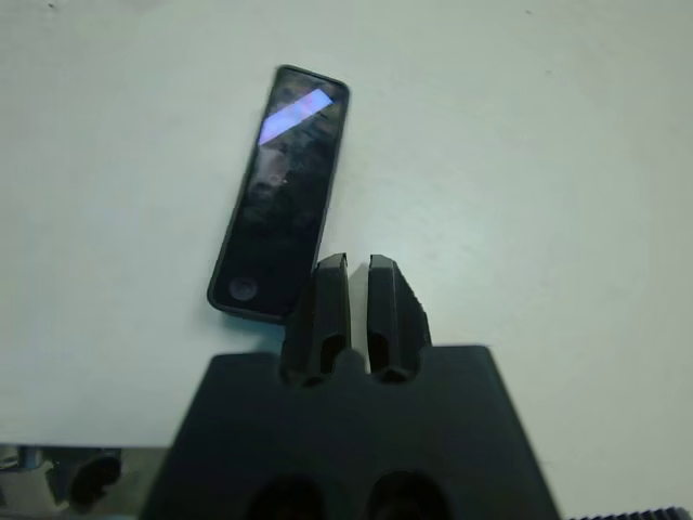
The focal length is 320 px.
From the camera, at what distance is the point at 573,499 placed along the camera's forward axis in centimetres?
11.3

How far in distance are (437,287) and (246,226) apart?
0.235 ft

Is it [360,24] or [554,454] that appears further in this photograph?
[360,24]

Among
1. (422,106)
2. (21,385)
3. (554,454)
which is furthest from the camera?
(422,106)

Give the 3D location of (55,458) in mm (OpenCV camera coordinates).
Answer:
(-83, 50, 85)

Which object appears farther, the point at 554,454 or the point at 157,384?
the point at 554,454

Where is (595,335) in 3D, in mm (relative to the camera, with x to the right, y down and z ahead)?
(98, 24, 132)

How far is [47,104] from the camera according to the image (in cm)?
10.6

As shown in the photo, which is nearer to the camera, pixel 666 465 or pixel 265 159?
pixel 265 159

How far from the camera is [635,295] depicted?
0.466ft

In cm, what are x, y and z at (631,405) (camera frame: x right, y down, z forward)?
(11.1, 5.2, 12.8)

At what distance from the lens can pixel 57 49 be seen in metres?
0.112

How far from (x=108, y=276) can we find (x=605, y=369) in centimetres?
18.4

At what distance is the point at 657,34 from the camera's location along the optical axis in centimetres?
20.3

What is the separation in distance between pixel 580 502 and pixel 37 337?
18.6 centimetres

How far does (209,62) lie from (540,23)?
0.581 feet

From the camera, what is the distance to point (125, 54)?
11.7cm

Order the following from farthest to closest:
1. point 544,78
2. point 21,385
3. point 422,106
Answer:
1. point 544,78
2. point 422,106
3. point 21,385

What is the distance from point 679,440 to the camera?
0.129 meters

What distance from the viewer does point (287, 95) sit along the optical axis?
0.110m

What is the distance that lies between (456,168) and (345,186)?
1.98 inches

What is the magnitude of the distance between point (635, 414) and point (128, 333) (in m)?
0.187

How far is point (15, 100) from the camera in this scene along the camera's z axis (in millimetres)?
104
